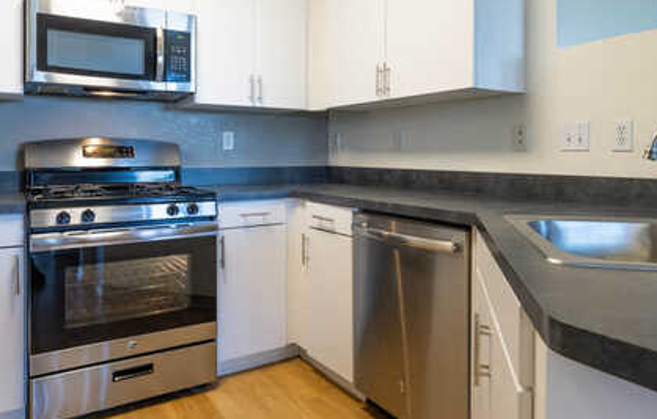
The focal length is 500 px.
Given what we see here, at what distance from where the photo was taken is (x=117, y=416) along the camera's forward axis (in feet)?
6.96

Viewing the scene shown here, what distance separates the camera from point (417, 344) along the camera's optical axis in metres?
1.88

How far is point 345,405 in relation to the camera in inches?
88.6

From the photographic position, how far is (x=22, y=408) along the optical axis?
1991 millimetres

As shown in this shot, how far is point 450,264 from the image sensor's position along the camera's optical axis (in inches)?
67.3

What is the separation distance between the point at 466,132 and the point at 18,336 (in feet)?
6.98

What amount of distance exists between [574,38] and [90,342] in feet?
7.72

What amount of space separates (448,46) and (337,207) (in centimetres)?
84

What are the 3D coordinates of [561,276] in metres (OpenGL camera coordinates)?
(0.38, -0.11, -0.83)

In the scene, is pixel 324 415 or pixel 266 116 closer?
pixel 324 415

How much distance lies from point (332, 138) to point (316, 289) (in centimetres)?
124

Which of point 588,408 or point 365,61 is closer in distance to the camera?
point 588,408

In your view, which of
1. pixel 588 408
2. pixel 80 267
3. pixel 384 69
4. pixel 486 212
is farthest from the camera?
pixel 384 69

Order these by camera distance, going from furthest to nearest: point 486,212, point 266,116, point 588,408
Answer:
point 266,116 > point 486,212 > point 588,408

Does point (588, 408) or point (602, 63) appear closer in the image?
point (588, 408)

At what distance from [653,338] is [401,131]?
2.30 m

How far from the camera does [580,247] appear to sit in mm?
1436

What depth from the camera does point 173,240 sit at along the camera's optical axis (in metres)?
2.20

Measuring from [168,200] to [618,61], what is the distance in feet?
6.13

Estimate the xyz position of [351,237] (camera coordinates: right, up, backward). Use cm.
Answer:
(10, -12, -219)

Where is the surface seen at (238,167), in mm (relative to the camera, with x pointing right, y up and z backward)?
(-557, 266, -3014)

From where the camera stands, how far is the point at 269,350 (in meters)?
2.61

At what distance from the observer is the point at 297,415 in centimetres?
216
